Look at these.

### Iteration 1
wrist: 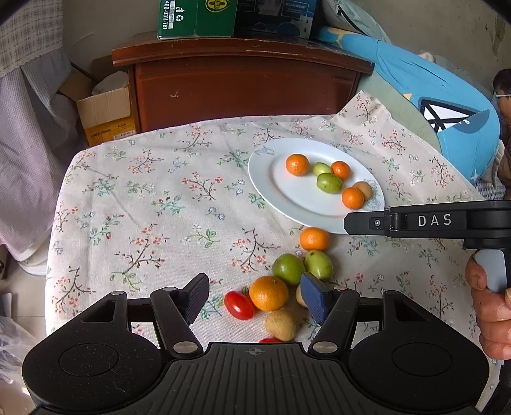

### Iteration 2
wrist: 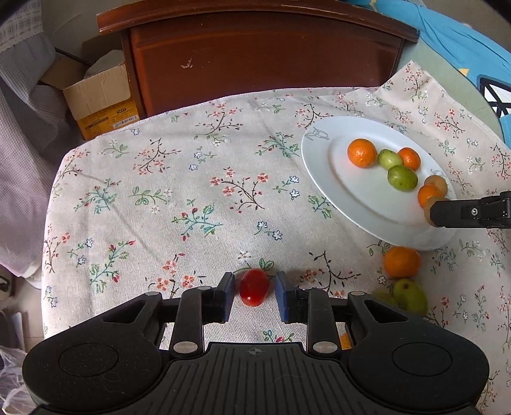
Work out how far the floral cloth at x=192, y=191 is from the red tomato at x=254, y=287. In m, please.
Approximately 0.11 metres.
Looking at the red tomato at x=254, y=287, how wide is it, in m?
Approximately 0.02 metres.

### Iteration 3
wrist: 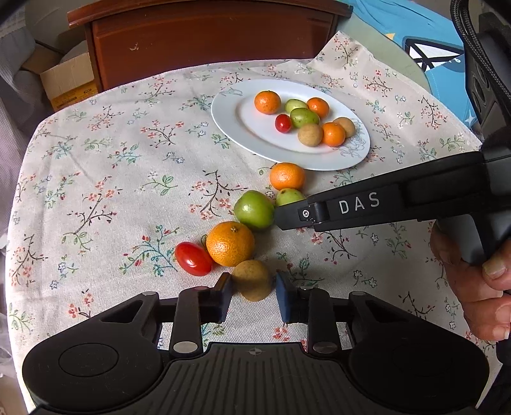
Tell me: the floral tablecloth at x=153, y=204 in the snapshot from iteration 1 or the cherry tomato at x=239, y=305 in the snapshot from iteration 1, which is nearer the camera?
Pretty sure it's the cherry tomato.
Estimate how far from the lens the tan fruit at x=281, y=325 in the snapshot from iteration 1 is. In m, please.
The tan fruit at x=281, y=325 in the snapshot from iteration 1 sits about 0.18 metres away.
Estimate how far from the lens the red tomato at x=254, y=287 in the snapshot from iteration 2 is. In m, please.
Approximately 0.15 metres.
